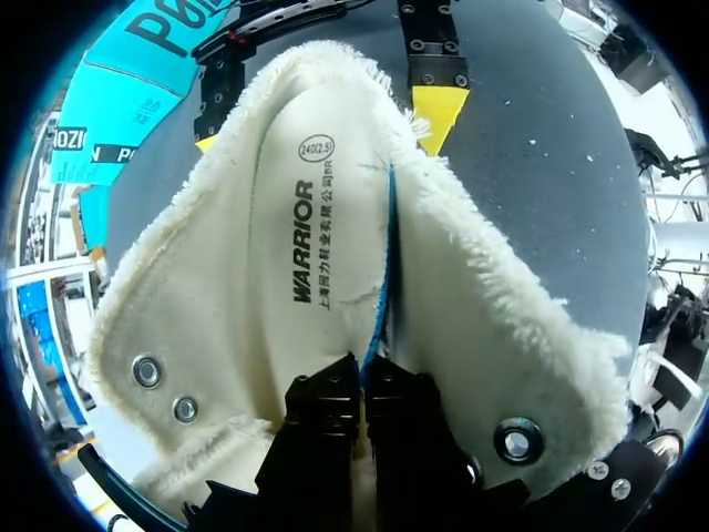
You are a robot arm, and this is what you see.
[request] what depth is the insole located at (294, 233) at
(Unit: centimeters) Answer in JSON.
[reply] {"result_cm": 9.4}
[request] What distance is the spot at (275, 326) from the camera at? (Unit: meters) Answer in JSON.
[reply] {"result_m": 0.101}
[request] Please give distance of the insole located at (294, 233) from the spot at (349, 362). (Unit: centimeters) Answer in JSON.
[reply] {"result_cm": 6.0}
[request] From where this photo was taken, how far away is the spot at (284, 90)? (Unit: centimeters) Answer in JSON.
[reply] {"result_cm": 7.5}
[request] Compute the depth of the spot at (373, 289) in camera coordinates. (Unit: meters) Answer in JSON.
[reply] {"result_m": 0.096}
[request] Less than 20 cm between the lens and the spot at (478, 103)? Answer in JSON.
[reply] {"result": true}
